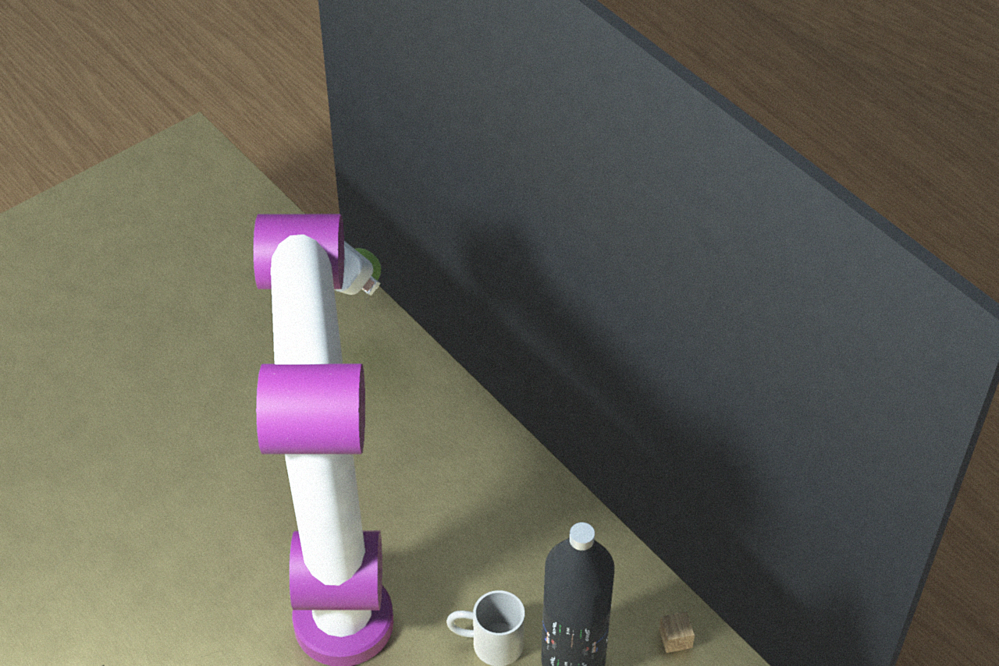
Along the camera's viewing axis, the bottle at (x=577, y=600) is seven feet out.
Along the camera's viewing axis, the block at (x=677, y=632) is eight feet out.
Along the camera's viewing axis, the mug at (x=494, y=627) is eight feet out.
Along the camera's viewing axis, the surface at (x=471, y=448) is eight feet out.
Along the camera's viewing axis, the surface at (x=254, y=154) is fourteen feet out.
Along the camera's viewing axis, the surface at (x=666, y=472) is ten feet out.
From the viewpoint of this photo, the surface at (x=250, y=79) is fifteen feet away.
